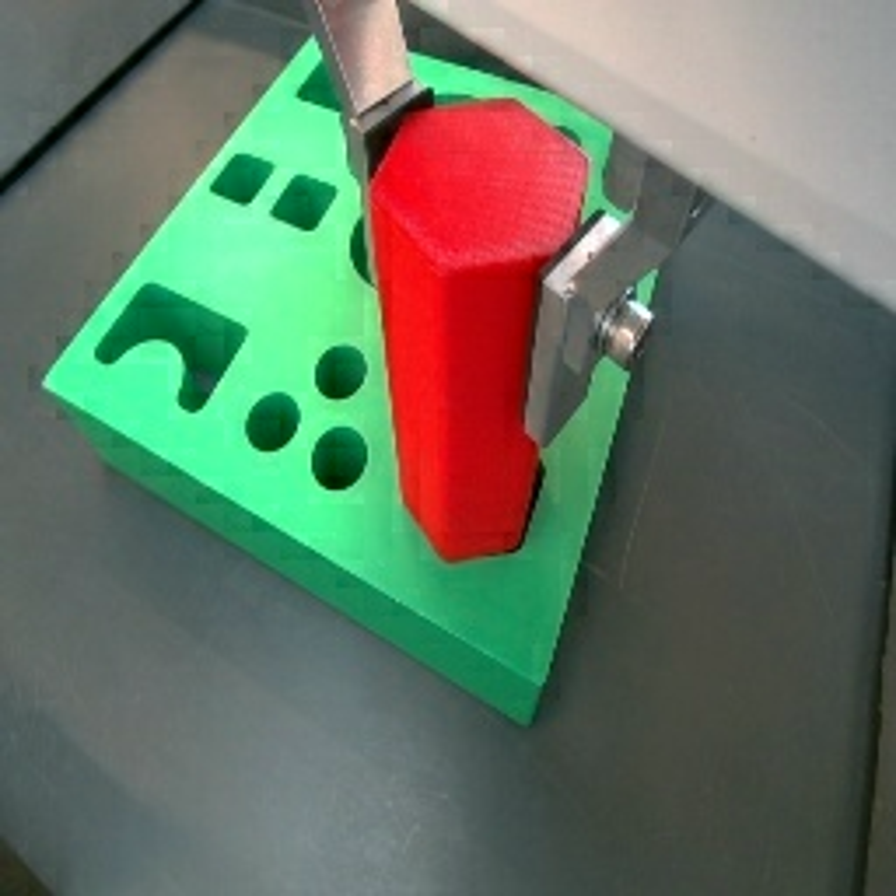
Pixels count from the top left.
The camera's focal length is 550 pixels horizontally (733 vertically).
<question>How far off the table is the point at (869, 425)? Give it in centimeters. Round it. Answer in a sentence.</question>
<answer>Measured up from the table, the point at (869, 425) is at 0 cm.</answer>
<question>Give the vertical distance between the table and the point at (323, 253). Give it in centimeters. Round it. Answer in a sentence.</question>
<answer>Relative to the table, the height of the point at (323, 253) is 5 cm.</answer>
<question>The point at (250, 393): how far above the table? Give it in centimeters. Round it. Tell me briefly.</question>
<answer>The point at (250, 393) is 5 cm above the table.</answer>
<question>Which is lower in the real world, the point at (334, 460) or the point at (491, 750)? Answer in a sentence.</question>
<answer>Of the point at (334, 460) and the point at (491, 750), the point at (491, 750) is lower.</answer>
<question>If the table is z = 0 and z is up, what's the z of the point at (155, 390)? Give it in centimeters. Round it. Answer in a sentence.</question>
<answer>Measured up from the table, the point at (155, 390) is at 5 cm.</answer>
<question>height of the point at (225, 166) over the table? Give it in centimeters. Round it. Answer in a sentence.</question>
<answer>Measured up from the table, the point at (225, 166) is at 5 cm.</answer>
